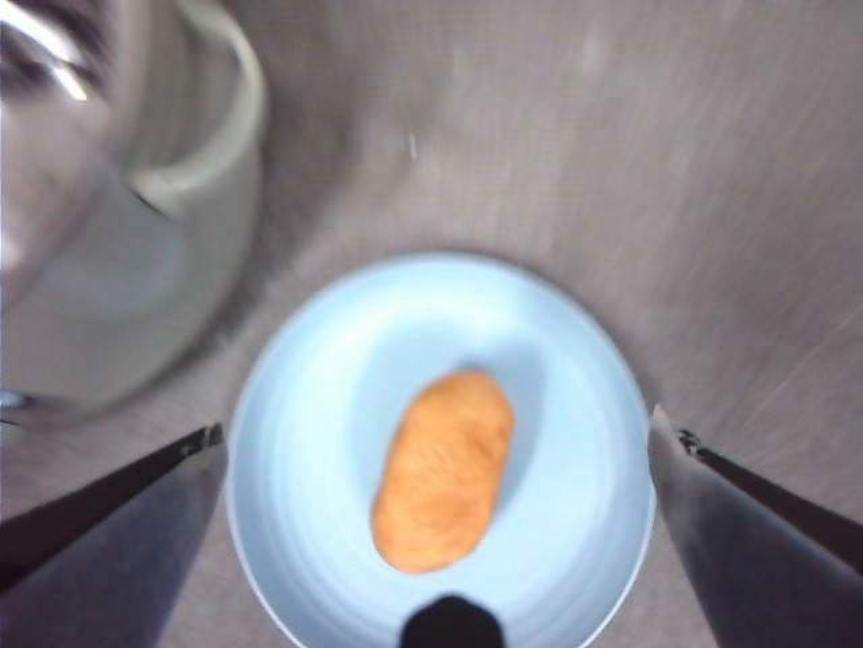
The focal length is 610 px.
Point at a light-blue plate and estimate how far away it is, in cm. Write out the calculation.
Pixel: (312, 420)
Edge pixels: (440, 254), (440, 594)
Size in the image = 594 - 254 = 340 px
Real size ≈ 16.6 cm
Depth = focal length * real size / size in the image = 610 * 16.6 / 340 = 29.8 cm
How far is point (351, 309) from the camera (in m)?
0.309
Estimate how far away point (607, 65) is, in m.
0.351
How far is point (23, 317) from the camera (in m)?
0.205
